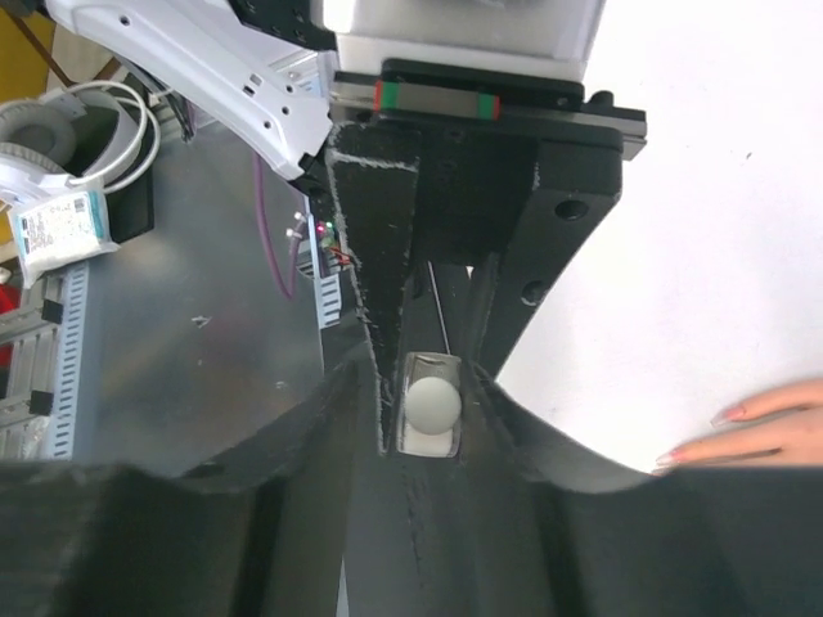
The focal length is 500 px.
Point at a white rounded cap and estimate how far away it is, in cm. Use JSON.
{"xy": [432, 399], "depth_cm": 15.8}
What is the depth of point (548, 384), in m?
0.438
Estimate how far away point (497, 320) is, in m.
0.154
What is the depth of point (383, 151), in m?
0.112
